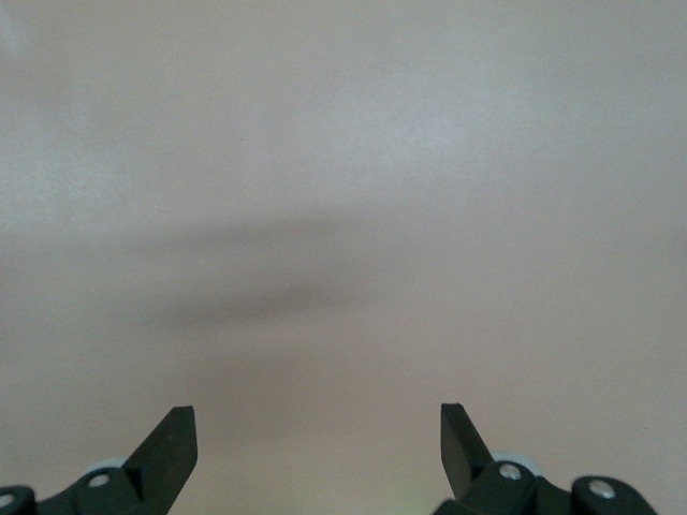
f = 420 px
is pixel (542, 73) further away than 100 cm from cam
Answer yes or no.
no

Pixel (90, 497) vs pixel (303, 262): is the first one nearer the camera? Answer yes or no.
yes

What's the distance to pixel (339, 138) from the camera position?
56.9 cm

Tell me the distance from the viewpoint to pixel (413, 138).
56.8 cm

